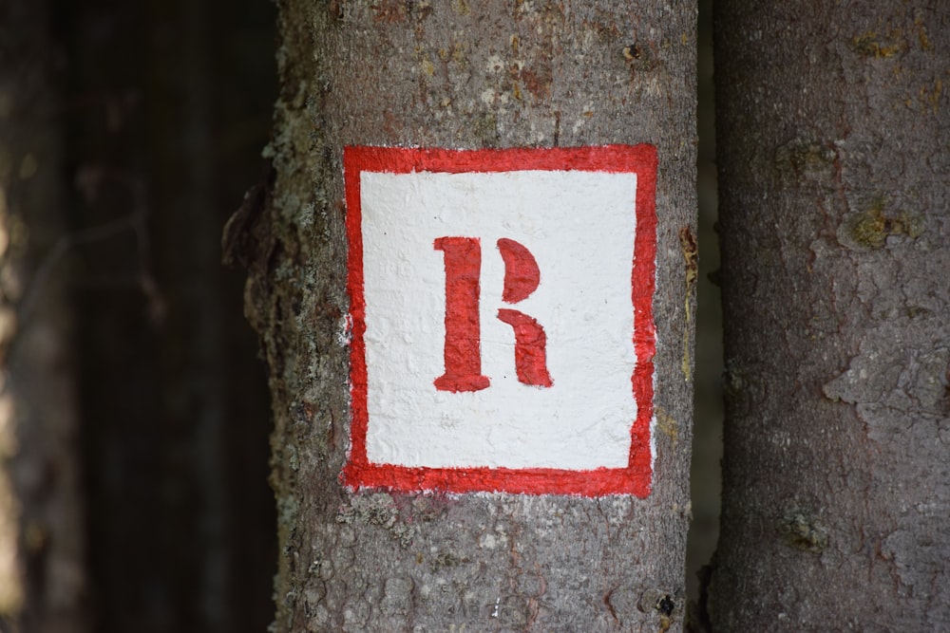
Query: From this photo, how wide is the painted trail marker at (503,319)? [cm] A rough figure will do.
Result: 14 cm
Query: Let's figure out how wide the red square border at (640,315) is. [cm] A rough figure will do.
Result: 15 cm
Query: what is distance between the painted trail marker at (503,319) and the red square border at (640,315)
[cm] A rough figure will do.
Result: 7 cm
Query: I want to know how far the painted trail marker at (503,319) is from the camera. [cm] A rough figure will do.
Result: 68 cm
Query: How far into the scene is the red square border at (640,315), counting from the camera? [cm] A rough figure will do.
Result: 69 cm
